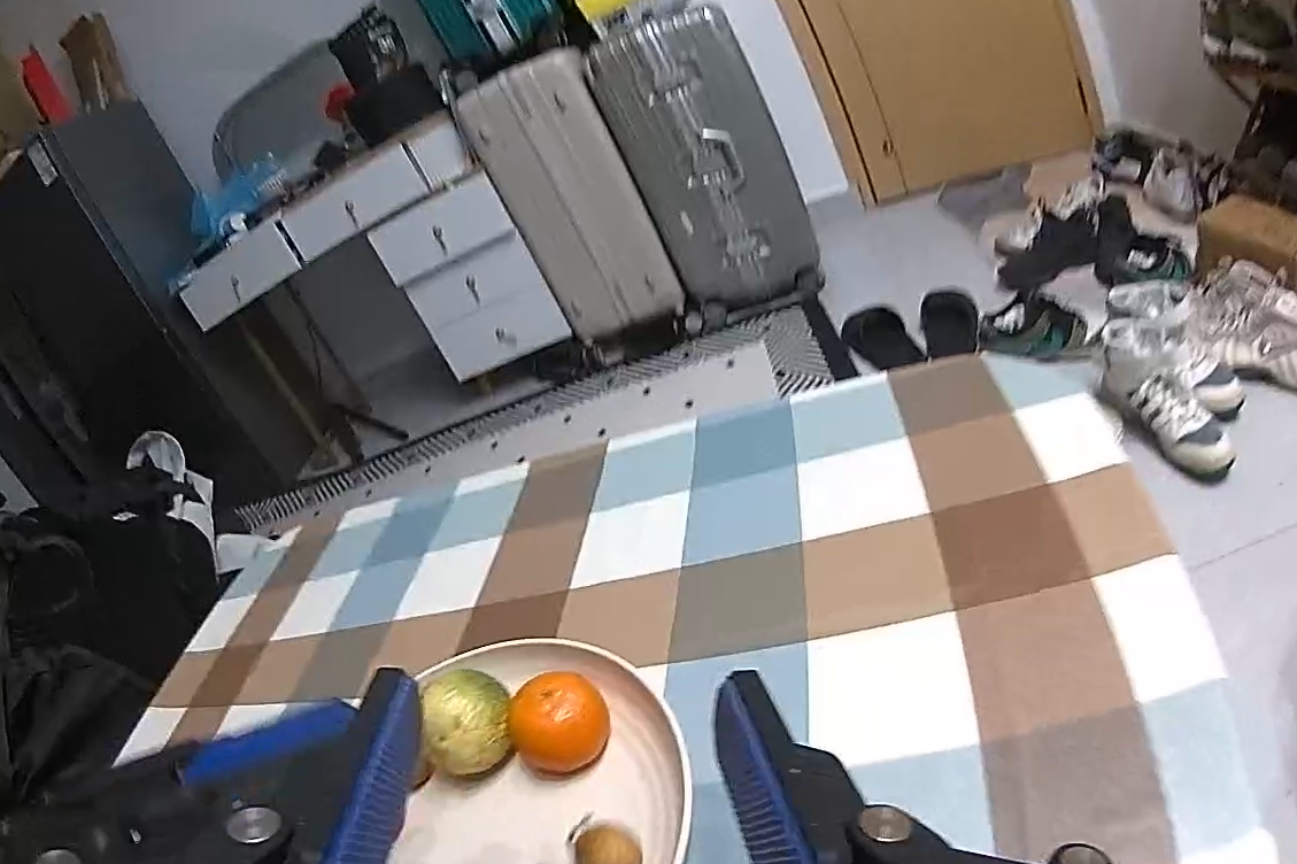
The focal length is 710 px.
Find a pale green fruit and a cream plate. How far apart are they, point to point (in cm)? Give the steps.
Pale green fruit: at (464, 719), depth ≈ 30.6 cm
Cream plate: at (666, 778), depth ≈ 28.1 cm
Offset across the image ≈ 9.0 cm
Depth offset = 30.6 - 28.1 = 2.5 cm
Total distance = sqrt(offset across the image^2 + depth offset^2) = sqrt(9.0^2 + 2.5^2) = 9.3 cm
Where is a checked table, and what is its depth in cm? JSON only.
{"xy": [935, 549], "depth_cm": 31.4}
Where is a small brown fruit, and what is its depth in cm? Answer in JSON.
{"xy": [608, 856], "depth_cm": 24.2}
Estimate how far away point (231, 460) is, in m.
2.328
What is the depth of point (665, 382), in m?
1.632
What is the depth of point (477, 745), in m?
0.306
